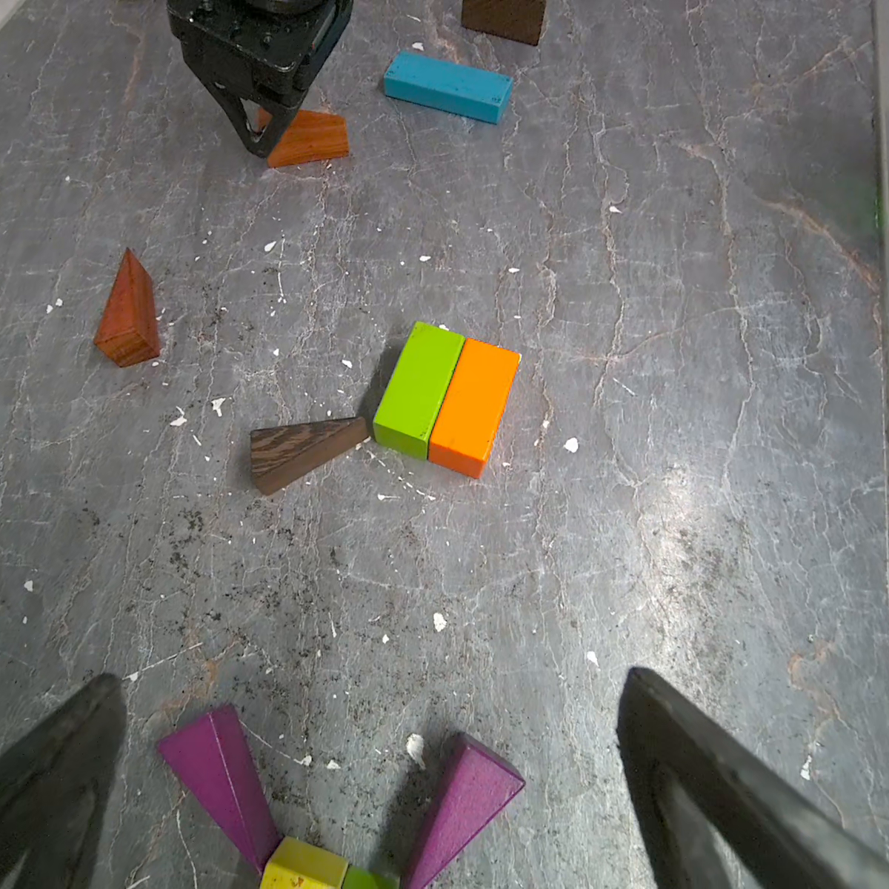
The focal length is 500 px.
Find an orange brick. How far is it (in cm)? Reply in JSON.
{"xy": [473, 407], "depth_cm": 25.0}
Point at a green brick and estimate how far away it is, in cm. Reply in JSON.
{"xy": [419, 389], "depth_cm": 25.5}
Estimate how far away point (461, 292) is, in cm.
30.9
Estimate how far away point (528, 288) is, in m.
0.305
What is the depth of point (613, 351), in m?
0.285
